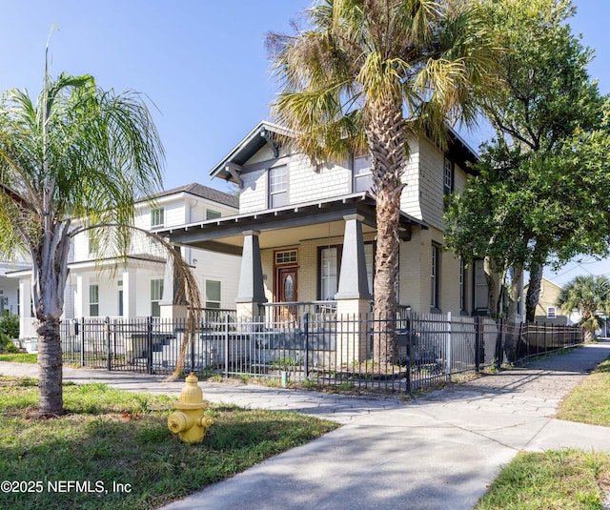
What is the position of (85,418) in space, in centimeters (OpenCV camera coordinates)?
(-300, 223, 659)

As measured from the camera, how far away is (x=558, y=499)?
3.94 meters

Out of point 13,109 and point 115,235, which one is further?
point 115,235

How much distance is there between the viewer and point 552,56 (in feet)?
46.1

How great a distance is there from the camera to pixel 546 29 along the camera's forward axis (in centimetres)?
1407

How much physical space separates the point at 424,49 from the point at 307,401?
28.2 ft

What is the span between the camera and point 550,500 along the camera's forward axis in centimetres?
392

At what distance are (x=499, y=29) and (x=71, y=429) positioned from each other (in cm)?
1424

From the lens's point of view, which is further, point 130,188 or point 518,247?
point 518,247

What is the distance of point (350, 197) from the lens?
11.8 m

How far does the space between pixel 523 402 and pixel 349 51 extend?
8.45 m

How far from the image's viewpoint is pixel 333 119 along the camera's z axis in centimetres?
1223

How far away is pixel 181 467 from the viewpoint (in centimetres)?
463

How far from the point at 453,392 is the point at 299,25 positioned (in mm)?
9065

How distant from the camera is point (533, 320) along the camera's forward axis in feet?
70.7

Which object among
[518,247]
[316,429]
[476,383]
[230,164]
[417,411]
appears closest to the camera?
[316,429]

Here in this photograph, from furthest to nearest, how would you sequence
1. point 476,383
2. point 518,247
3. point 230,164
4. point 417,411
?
point 230,164
point 518,247
point 476,383
point 417,411

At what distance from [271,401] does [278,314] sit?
19.6 feet

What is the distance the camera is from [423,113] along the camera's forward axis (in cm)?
1213

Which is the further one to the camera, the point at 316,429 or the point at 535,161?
the point at 535,161

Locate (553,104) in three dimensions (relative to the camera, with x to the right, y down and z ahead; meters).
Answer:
(7.09, -4.30, 13.79)

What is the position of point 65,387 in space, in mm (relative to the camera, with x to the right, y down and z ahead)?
(-4705, 2600, 9477)

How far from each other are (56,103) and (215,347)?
278 inches
